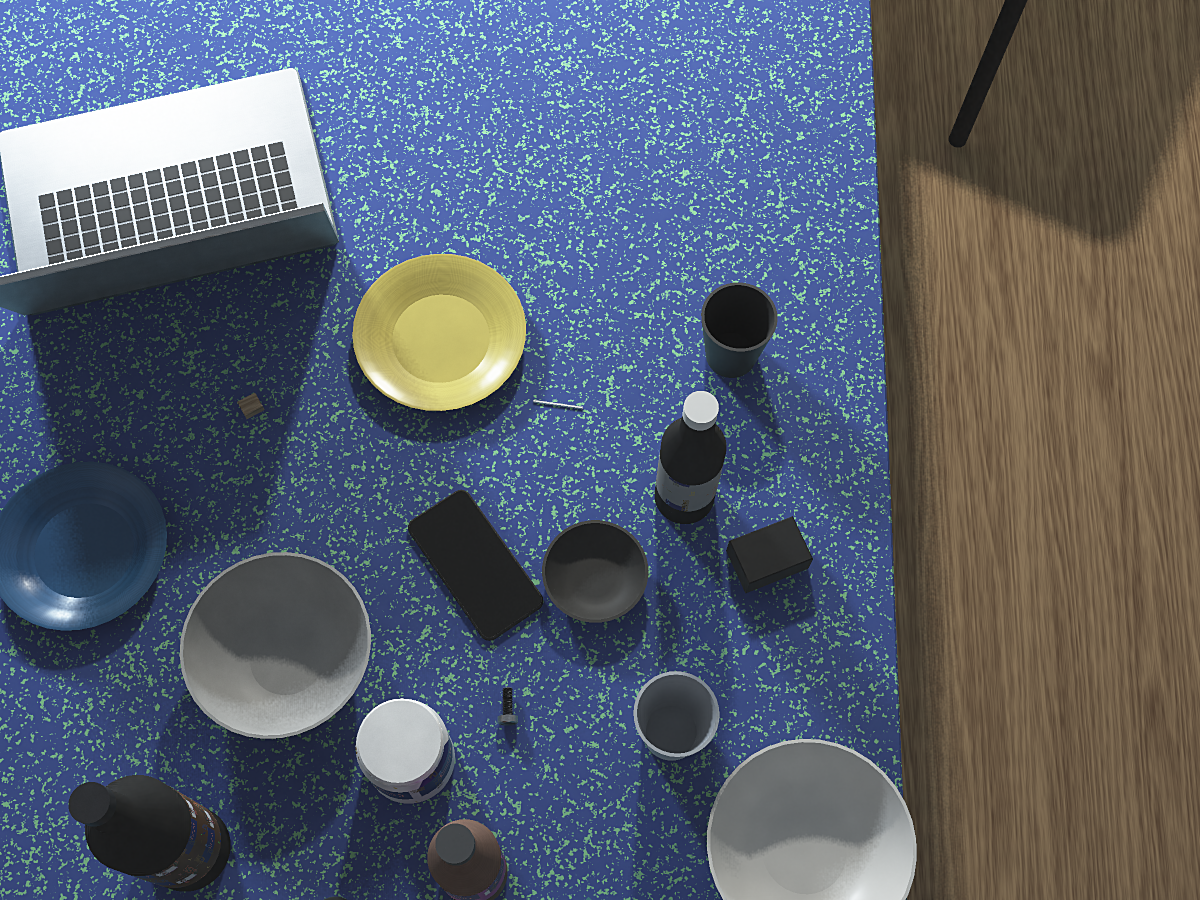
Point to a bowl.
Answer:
[275, 645]

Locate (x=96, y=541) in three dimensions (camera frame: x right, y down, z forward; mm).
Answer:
(-493, 90, 1489)

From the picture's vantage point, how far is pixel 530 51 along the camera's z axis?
5.587ft

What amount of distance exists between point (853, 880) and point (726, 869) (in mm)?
119

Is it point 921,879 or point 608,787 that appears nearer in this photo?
point 608,787

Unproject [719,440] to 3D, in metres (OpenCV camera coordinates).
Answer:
(0.107, -0.009, 1.366)

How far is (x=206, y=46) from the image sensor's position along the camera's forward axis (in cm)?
170.1

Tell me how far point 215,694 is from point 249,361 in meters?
0.353

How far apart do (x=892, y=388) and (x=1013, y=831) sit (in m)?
0.644

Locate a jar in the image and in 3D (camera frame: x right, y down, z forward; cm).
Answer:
[405,751], at (-17.0, 26.3, 132.7)

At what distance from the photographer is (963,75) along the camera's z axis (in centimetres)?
242.3

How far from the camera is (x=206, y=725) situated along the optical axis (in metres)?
1.430

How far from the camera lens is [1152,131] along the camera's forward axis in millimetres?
2390

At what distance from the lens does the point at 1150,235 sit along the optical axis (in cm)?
232.3

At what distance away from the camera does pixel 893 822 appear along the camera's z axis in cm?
137.1

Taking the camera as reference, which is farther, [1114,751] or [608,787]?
[1114,751]

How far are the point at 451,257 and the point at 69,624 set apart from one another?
525 mm

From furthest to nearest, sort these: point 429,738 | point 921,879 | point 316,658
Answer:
point 921,879 → point 316,658 → point 429,738

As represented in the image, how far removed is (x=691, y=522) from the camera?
1503 millimetres
